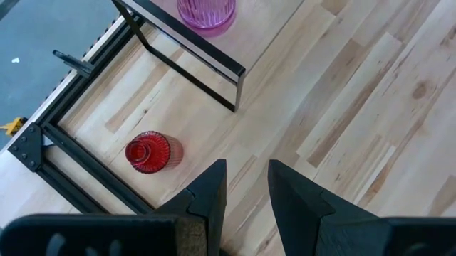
how much to move the arm left or right and up or down so it lines up with the ribbed pink vase at [204, 13]
Reply in plain English.

About 3.5 cm left and 8.6 cm up.

What's the distance from my viewpoint to the ribbed pink vase at [204, 13]? Reply in plain English.

Maybe 22.7 cm.

how far left or right do the fingers have to go to be in line with the red vase at [154, 150]
Reply in plain English.

Estimate: 10.8 cm left.

